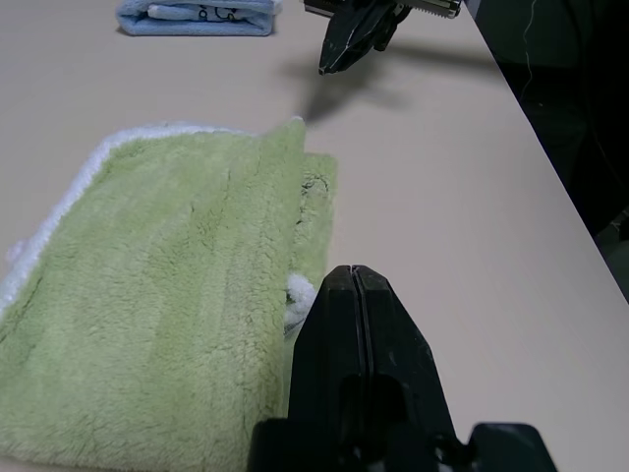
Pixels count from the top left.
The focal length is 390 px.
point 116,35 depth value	0.43m
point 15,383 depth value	0.16m
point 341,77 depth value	0.39m
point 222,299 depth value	0.18m
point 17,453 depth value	0.14m
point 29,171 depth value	0.27m
